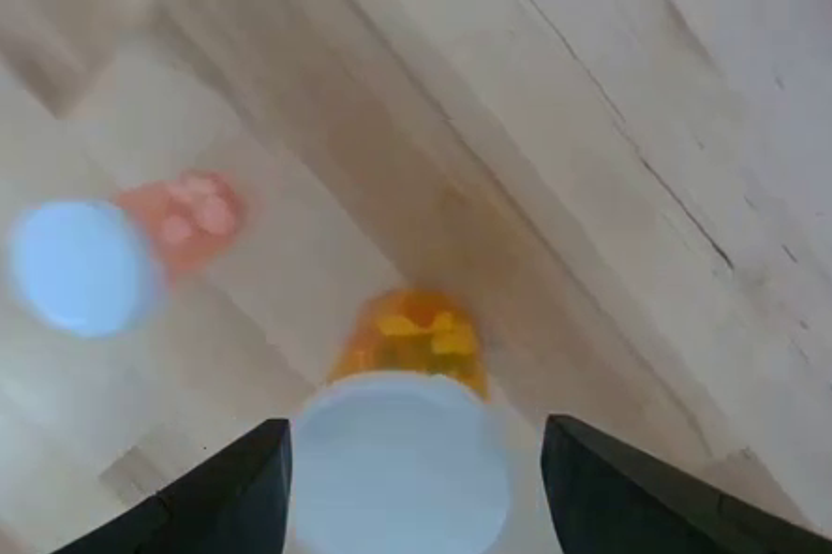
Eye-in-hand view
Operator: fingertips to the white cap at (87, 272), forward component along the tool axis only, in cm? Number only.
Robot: 1.2
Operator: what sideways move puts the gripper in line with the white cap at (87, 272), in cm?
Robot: left by 6.0
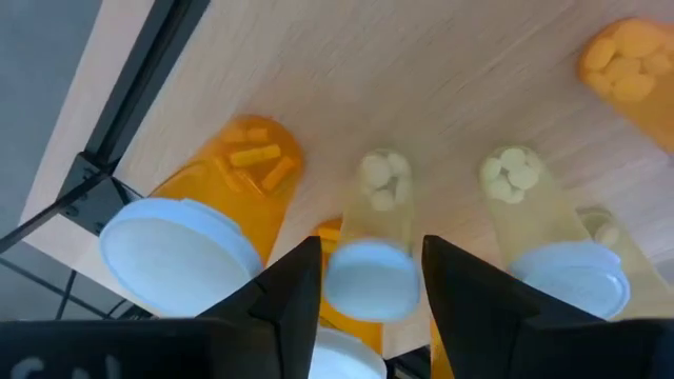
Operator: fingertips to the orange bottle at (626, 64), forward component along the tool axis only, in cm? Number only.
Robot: 0.7
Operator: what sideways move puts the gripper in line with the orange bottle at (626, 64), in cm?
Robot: right by 7.2
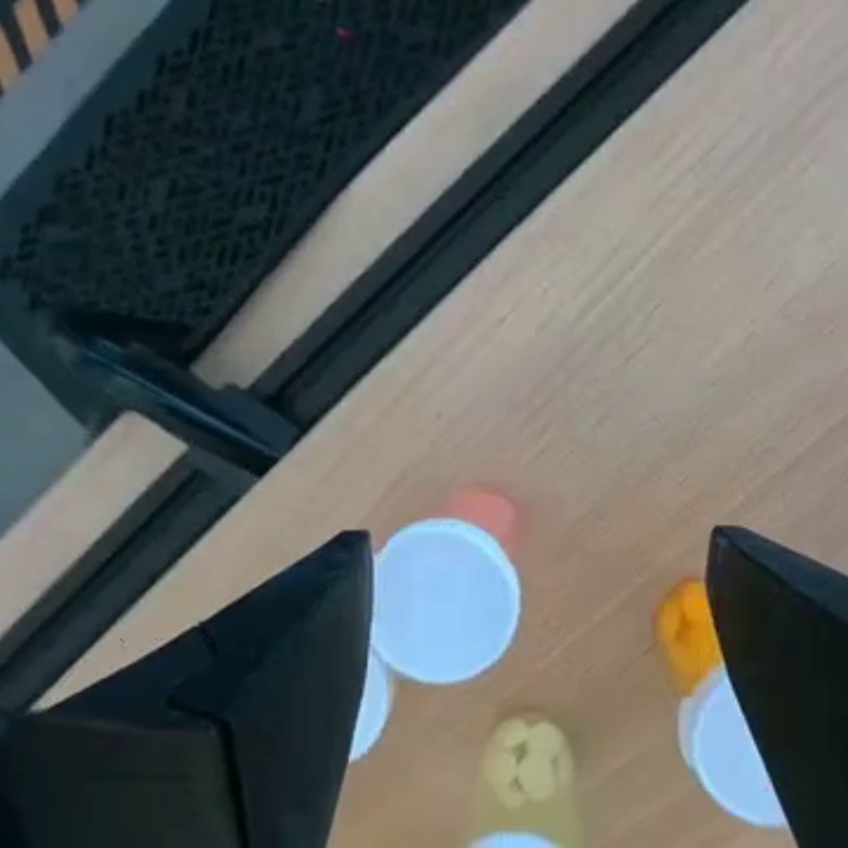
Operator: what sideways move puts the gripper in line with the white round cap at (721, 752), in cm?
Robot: right by 3.0
